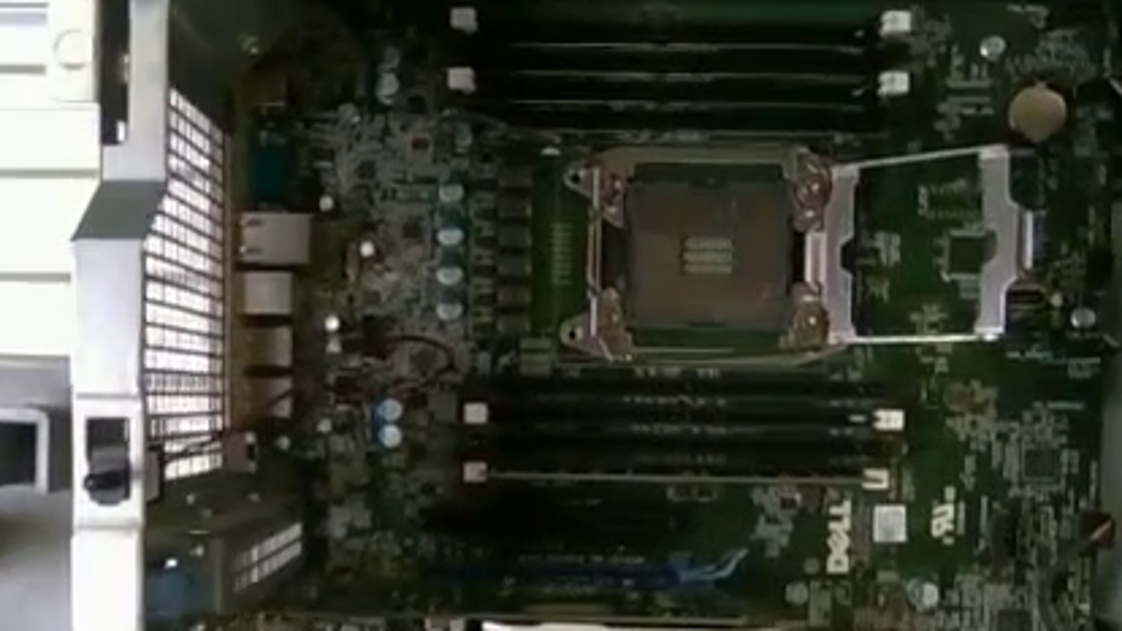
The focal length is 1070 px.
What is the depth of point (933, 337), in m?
0.381
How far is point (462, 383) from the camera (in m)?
0.386
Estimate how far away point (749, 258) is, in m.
0.379
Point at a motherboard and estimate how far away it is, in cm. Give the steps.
Position in the image: (700, 318)
Opposite edges: (284, 409), (1100, 428)
Apparent size = sqrt((1100 - 284)**2 + (428 - 409)**2) = 816 px
True size ~ 29.3 cm
Depth = focal length * true size / apparent size = 1070 * 29.3 / 816 = 38.4 cm
